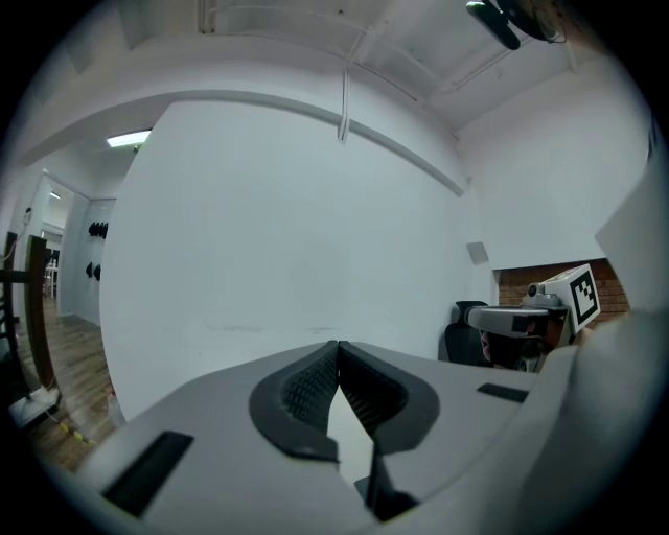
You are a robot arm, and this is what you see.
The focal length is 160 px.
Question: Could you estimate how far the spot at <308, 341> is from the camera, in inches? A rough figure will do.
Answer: 22 inches

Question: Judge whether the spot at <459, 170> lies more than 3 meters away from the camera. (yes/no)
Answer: no

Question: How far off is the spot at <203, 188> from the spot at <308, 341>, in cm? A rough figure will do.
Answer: 72 centimeters

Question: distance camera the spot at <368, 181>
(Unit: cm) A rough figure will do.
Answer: 75 centimeters

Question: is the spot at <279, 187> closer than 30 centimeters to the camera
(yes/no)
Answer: no

